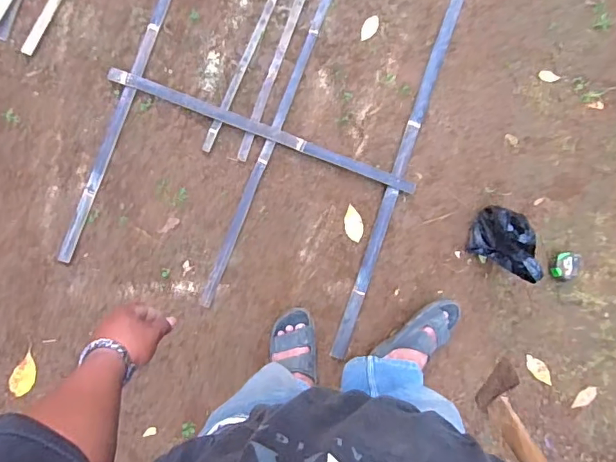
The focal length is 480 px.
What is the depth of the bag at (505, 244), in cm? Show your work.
Endpoints: (468, 233), (543, 270)
Real size: about 21.7 cm
Size in the image = sqrt((543 - 468)^2 + (270 - 233)^2) = 84 px
Depth = focal length * real size / size in the image = 480 * 21.7 / 84 = 124.0 cm
